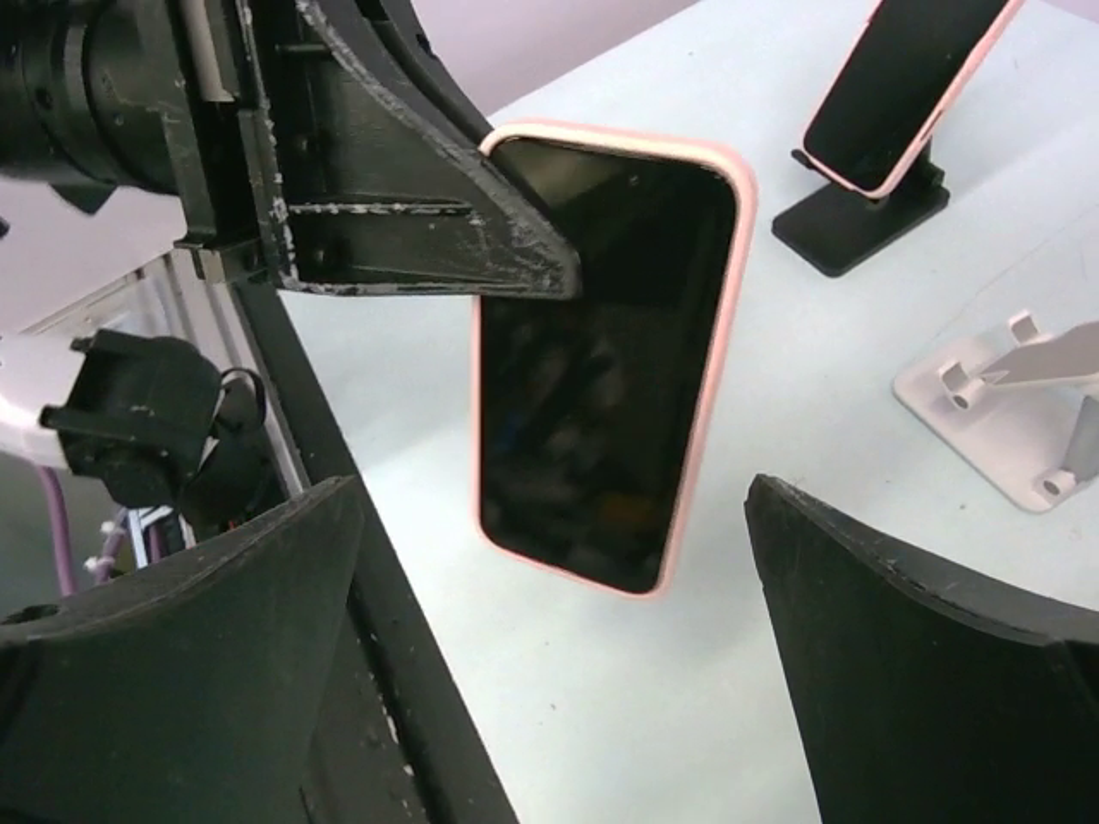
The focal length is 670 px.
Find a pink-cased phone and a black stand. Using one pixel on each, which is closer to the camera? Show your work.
Pink-cased phone: at (718, 158), depth ≈ 15.9 cm
Black stand: at (837, 227), depth ≈ 49.3 cm
Depths: 15.9 < 49.3
Closer: pink-cased phone
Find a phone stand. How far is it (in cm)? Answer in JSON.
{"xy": [1013, 407], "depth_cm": 40.0}
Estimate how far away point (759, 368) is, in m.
0.454
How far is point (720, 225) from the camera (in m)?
0.167
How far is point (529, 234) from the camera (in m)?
0.181
